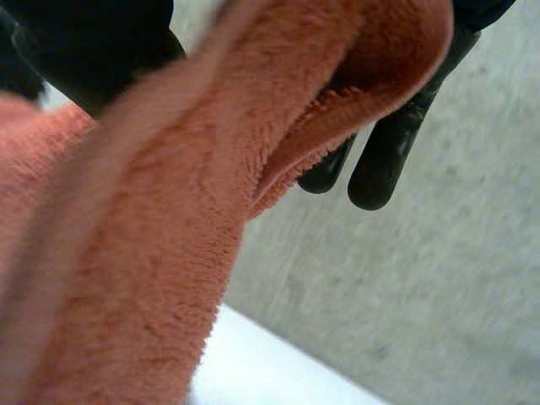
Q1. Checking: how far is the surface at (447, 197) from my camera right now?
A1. about 54.5 centimetres

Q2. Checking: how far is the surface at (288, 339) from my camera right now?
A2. about 63.8 centimetres

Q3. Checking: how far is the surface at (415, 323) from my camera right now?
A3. about 55.0 centimetres

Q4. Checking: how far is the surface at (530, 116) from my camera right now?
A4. about 50.6 centimetres

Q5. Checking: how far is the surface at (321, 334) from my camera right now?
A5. about 61.3 centimetres

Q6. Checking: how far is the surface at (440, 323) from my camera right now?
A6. about 53.6 centimetres

